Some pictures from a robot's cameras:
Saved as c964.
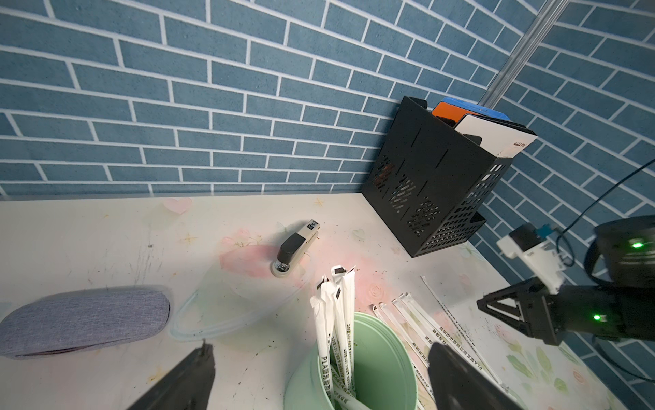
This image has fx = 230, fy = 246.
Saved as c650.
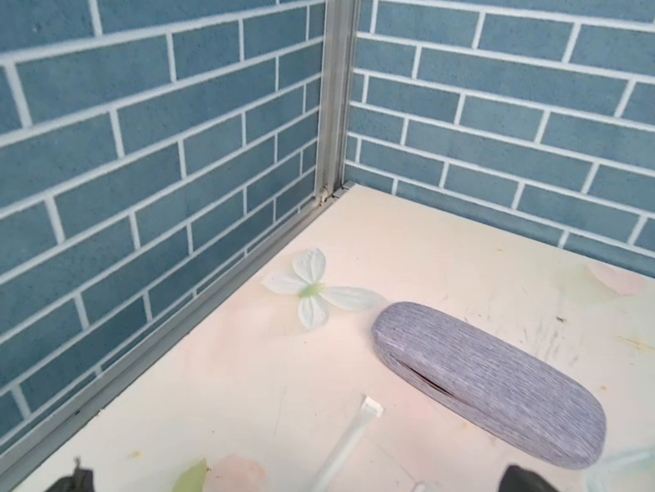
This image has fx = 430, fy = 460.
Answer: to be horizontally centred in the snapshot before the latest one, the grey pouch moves right.
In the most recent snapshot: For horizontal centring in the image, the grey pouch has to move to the left.
